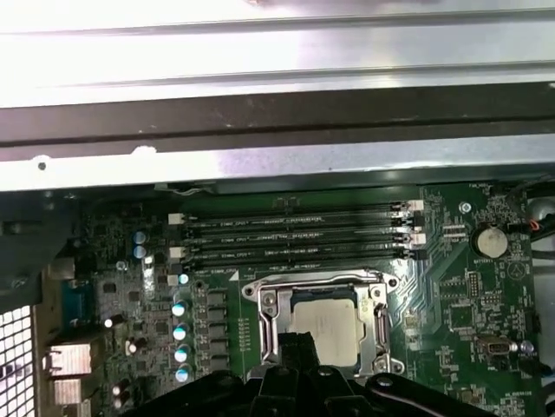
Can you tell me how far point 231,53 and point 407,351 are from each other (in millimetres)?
241

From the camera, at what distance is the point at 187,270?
0.215m

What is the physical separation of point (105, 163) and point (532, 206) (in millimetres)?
278

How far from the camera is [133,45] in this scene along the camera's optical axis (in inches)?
9.79

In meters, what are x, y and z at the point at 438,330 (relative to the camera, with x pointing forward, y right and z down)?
(0.226, 0.107, 0.078)

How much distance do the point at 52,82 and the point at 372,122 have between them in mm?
262

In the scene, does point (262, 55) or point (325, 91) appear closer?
point (325, 91)

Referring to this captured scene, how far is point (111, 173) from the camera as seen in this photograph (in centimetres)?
7.6

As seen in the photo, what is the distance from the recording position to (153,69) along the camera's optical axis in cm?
25.0

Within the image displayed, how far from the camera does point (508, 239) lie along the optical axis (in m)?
0.228

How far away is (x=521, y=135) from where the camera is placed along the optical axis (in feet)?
0.254

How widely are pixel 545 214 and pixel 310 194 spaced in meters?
0.171

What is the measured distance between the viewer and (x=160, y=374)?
0.221 meters

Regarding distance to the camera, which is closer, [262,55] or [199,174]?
[199,174]

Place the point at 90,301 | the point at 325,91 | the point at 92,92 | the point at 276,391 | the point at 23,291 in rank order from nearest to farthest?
the point at 325,91, the point at 276,391, the point at 23,291, the point at 90,301, the point at 92,92

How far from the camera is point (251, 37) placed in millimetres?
252

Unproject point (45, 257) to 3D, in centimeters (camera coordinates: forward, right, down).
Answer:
(16.6, -11.2, 2.2)

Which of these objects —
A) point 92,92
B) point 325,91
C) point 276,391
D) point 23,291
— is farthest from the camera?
point 92,92

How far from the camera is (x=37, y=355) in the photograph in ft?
0.610

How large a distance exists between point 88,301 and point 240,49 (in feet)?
0.664

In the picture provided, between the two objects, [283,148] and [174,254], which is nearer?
[283,148]

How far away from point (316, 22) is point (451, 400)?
0.250 metres

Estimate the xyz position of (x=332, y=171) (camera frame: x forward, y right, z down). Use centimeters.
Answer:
(7.7, 1.3, -0.9)
